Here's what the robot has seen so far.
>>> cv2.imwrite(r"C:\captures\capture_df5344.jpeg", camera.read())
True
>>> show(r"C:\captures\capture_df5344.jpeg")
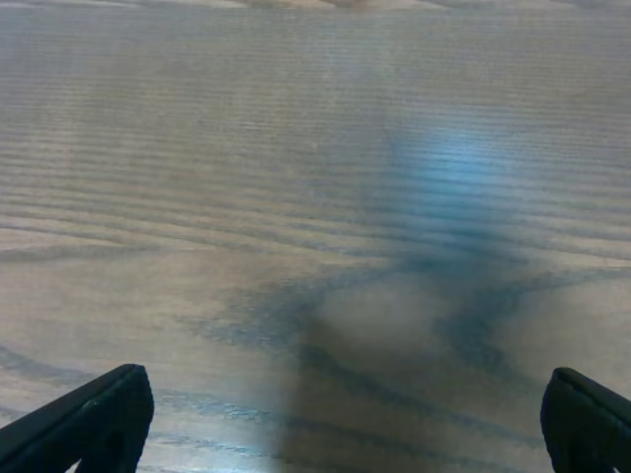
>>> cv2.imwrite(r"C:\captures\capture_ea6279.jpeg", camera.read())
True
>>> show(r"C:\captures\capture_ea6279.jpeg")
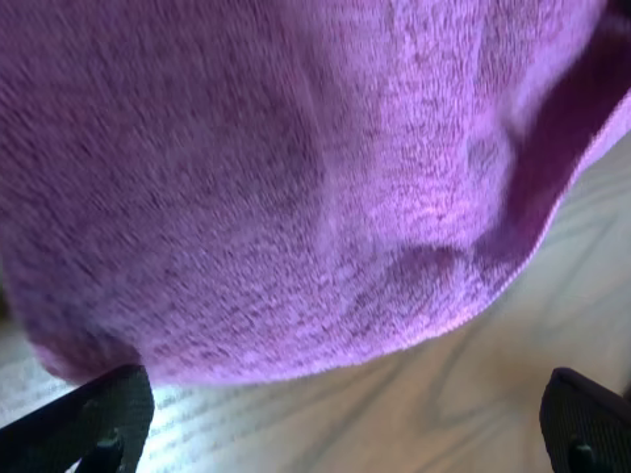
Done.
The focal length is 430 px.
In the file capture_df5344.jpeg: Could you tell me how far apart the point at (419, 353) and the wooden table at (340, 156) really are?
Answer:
The actual distance between the point at (419, 353) and the wooden table at (340, 156) is close to 112mm.
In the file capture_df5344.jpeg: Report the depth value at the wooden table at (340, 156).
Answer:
From the lens, the wooden table at (340, 156) is about 235mm away.
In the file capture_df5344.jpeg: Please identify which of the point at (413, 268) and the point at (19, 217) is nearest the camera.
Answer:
Between the point at (19, 217) and the point at (413, 268), the nearer to the camera turns out to be the point at (413, 268).
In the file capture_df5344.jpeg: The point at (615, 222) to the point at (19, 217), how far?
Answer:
A string stretched from the point at (615, 222) to the point at (19, 217) would measure 314mm.
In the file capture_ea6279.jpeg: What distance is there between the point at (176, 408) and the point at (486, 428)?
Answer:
The distance separating the point at (176, 408) and the point at (486, 428) is roughly 190mm.
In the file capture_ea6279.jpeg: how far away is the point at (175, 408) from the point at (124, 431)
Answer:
The straight-line distance between the point at (124, 431) and the point at (175, 408) is 48mm.
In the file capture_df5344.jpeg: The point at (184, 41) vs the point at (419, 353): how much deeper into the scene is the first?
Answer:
From the camera, the point at (184, 41) is more distant than the point at (419, 353) by 97mm.
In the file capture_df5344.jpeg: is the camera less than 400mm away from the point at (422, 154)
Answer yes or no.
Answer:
yes
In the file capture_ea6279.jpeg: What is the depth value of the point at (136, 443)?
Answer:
Seen from the camera, the point at (136, 443) lies at a depth of 93mm.
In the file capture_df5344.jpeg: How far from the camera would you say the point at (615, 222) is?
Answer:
Relative to the camera, the point at (615, 222) sits at a depth of 202mm.
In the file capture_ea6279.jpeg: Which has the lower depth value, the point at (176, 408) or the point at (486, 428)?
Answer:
For the point at (176, 408) versus the point at (486, 428), closer to the camera is the point at (176, 408).
